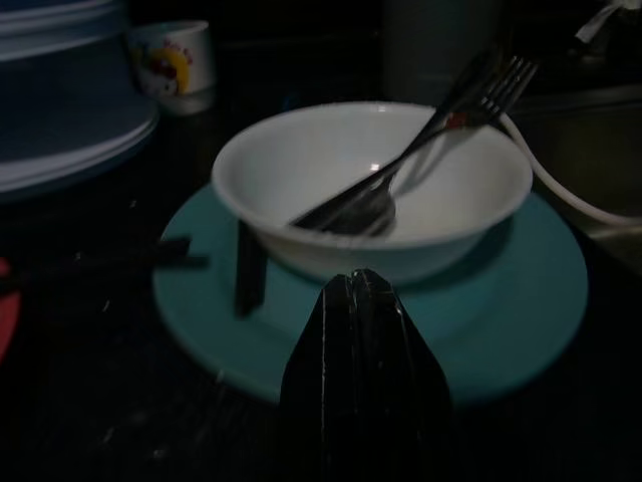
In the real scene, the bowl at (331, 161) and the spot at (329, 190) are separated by 2 cm, point to point.
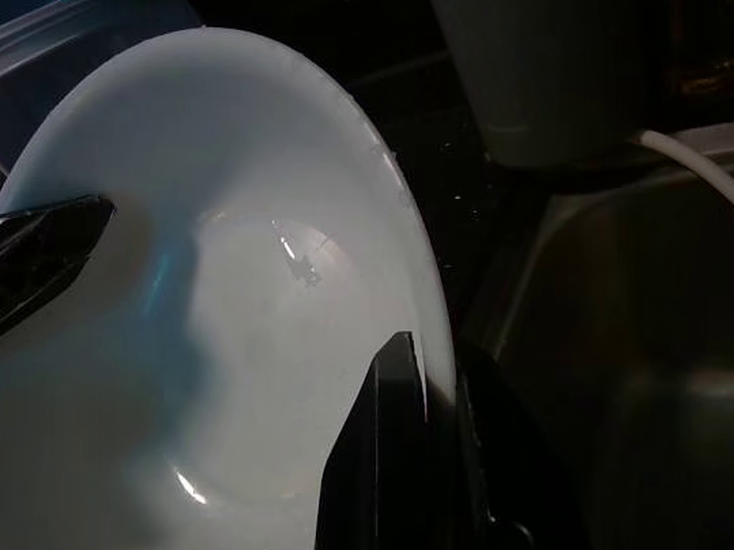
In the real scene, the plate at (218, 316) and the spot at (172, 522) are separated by 6 cm, point to point.
